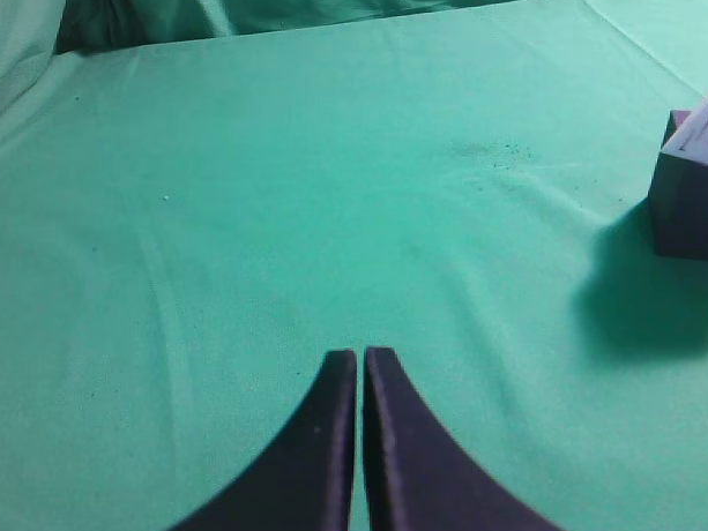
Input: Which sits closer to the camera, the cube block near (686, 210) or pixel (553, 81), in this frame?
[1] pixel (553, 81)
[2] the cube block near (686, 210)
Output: 2
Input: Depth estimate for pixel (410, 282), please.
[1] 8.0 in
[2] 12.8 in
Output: 2
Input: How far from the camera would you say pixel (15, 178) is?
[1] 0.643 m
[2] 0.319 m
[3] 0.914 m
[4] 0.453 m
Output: 4
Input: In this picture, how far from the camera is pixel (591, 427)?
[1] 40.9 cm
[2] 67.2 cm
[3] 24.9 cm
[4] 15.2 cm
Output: 3
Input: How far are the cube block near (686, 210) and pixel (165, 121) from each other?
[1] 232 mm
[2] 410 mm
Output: 2
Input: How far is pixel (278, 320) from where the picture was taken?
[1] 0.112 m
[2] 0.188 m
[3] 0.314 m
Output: 3
